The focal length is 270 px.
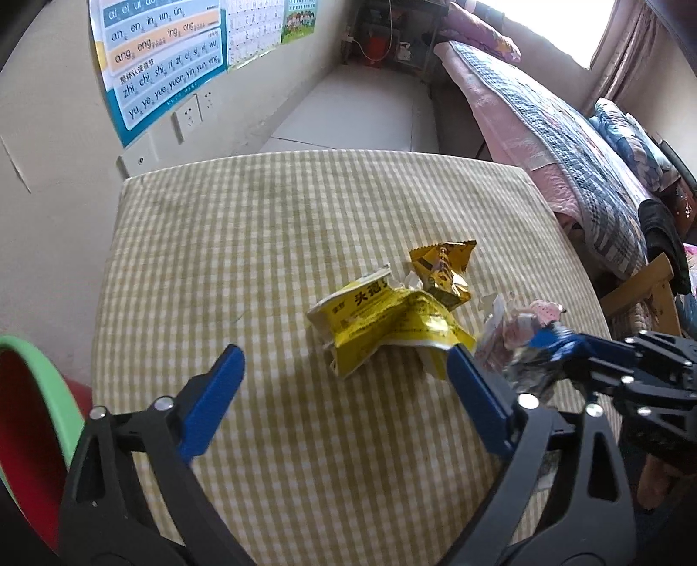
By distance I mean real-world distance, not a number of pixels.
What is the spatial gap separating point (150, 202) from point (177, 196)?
0.032 metres

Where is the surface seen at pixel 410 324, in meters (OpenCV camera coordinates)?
(0.035, 0.028, 0.141)

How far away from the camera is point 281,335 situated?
16.9cm

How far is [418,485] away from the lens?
13.0 centimetres

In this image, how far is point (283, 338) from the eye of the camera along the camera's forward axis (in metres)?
0.168

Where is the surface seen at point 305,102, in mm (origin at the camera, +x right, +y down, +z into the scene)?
(-215, -894, 1181)

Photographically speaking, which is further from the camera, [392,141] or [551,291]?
[392,141]

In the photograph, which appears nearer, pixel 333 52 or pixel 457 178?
pixel 457 178

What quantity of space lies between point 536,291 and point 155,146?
0.682m

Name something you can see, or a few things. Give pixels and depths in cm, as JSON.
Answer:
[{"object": "gold wrapper", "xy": [442, 270], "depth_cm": 17.2}, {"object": "checked counter", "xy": [218, 244], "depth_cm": 19.4}, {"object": "crumpled yellow packet", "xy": [384, 322], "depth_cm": 14.1}]

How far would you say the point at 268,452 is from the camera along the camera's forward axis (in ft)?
0.427

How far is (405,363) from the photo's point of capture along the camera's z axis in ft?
0.565

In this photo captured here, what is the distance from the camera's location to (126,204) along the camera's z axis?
197mm

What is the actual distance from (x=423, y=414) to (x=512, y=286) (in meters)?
0.147

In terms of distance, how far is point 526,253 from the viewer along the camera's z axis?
9.74 inches

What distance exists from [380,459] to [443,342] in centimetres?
8.6

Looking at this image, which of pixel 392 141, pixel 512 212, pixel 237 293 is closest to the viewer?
pixel 237 293

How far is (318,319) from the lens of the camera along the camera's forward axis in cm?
14.5
